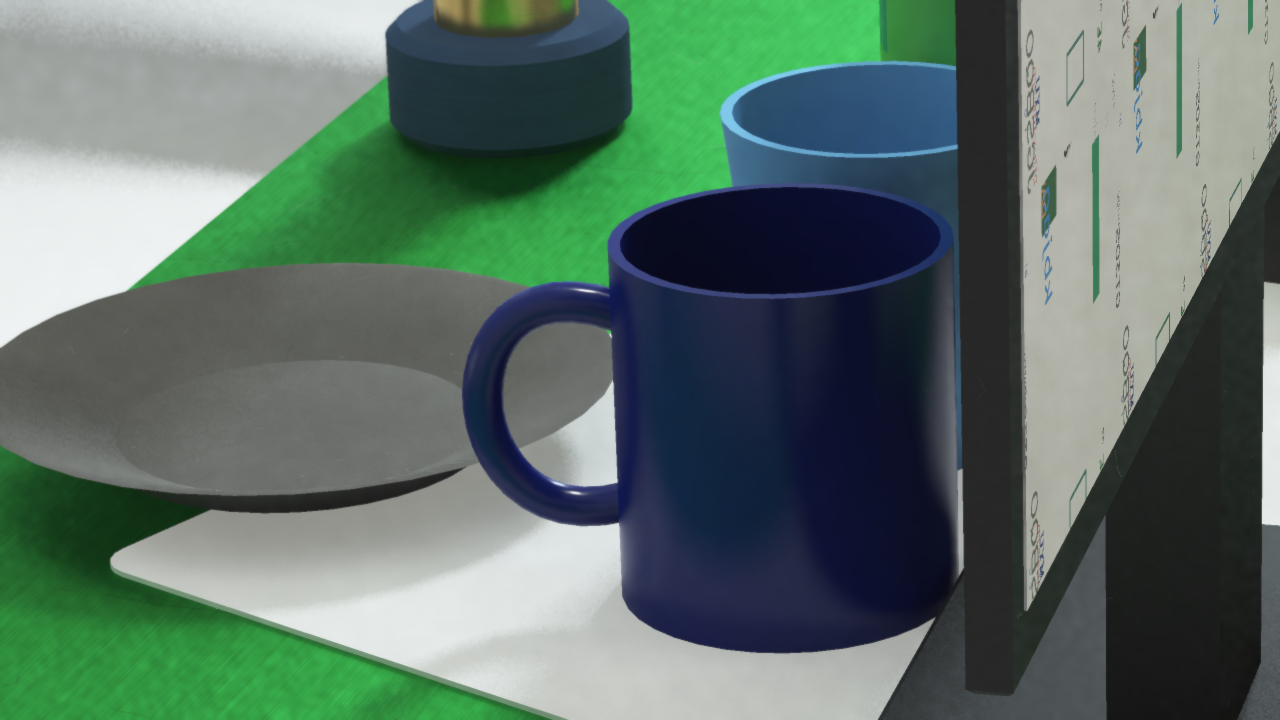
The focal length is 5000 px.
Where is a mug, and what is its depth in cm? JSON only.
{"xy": [761, 414], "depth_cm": 116.0}
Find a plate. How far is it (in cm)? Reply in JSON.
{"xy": [282, 385], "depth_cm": 134.8}
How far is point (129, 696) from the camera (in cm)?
117.5
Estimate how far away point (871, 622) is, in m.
1.183
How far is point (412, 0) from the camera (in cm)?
420.1
